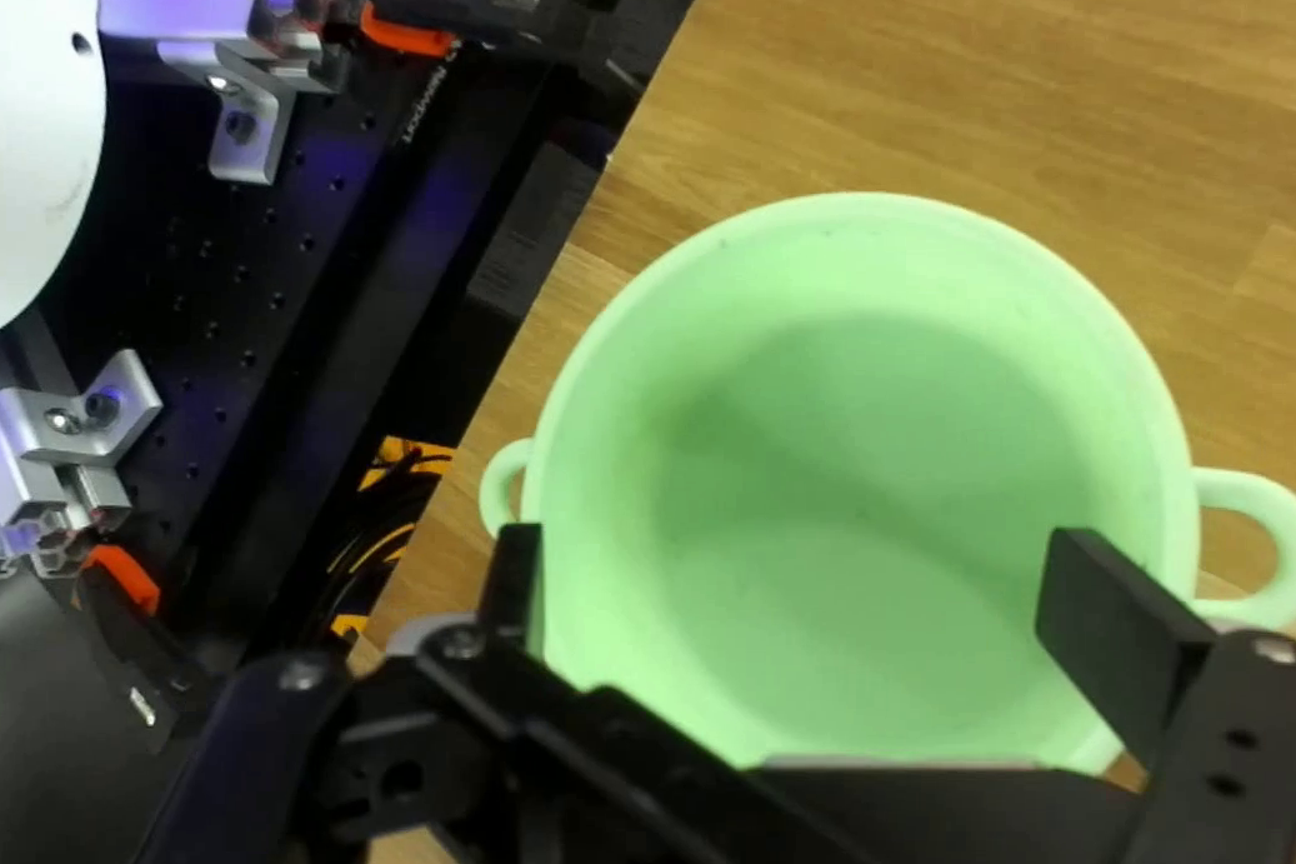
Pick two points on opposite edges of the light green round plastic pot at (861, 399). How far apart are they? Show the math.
Actual span ≈ 15.0 cm
Edge pixels: (633, 282), (1105, 768)
Span in pixels = √((1105 − 633)² + (768 − 282)²) = 677 px
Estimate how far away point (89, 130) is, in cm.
33.0
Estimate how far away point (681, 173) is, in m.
0.300
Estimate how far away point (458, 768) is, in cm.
11.6
